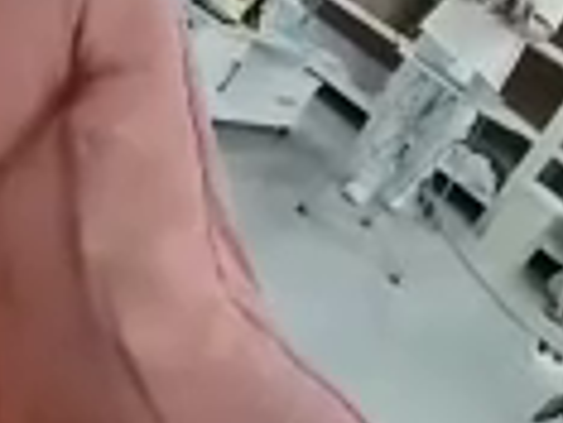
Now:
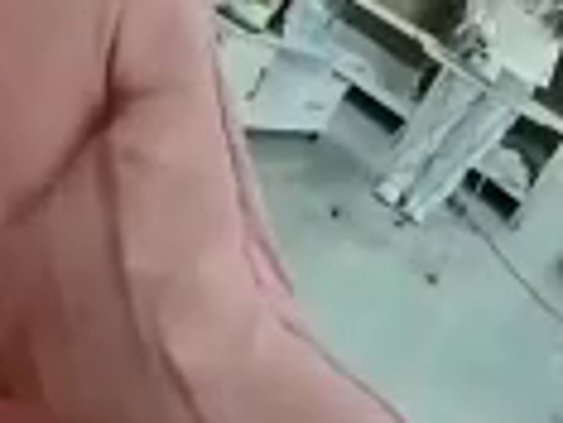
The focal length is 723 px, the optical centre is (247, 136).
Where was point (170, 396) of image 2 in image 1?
[122, 383]
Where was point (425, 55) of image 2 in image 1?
[400, 56]
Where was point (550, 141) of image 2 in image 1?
[519, 148]
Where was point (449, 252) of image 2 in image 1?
[413, 252]
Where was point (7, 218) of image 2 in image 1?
out of view
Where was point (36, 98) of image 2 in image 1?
out of view
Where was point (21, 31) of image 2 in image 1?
out of view
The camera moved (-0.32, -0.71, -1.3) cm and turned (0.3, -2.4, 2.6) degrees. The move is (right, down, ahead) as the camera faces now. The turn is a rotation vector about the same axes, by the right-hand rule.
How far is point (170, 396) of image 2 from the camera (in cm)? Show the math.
In image 1: (122, 383)
Lens distortion: too large to triangulate
Depth by eye: about 39.7 cm
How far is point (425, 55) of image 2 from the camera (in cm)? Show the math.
In image 1: (400, 56)
Lens distortion: small
Corrected for the turn = (400, 56) rotated by (-0.3, 2.4, -2.6) degrees = (428, 51)
Shift in y = 51 - 55 = -4 px, too small to triangulate
Depth by eye: about 419.4 cm
